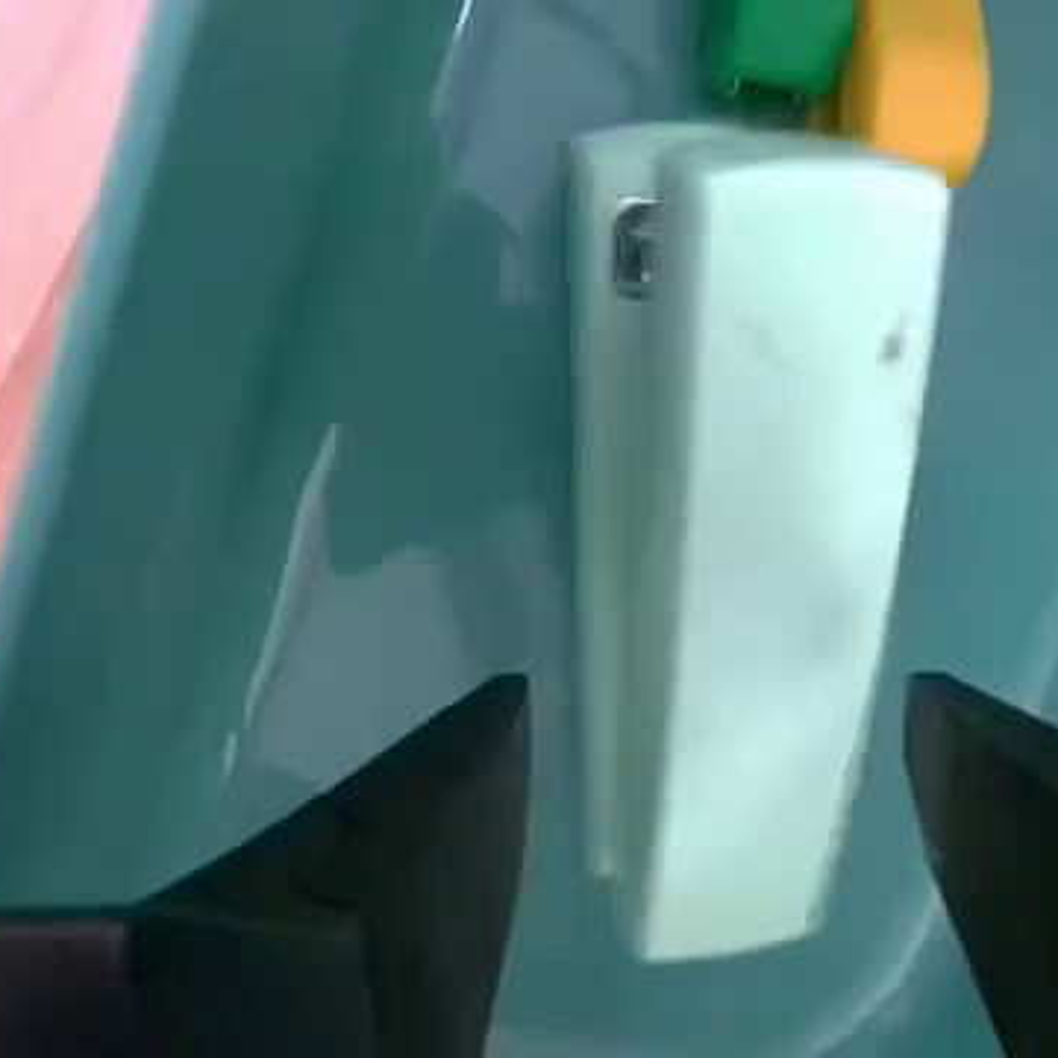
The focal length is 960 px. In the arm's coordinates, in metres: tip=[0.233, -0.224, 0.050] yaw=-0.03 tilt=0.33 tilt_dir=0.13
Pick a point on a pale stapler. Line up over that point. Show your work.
Pale stapler: pixel (750, 530)
Spot straight below the gripper: (712, 704)
Gap right in the image ≈ 0.003 m
Gap up in the image ≈ 0.021 m
Image right, in the arm's axes = (cos(yaw), sin(yaw)) = (cos(-0.03), sin(-0.03)) = (1.000, -0.030)
Image up, in the arm's axes = (-sin(yaw), cos(yaw)) = (0.030, 1.000)
Move = gap right × image right + gap up × image up = 0.003 × (1.000, -0.030) + 0.021 × (0.030, 1.000) = (0.004, 0.021) m
Goal = tip + move = (0.233, -0.224) + (0.004, 0.021) = (0.237, -0.203) m
Length of the move = √(0.004² + 0.021²) = 0.021 m
Lined up to begin with (within 0.02 m)? 0.021 ≥ 0.02, so no
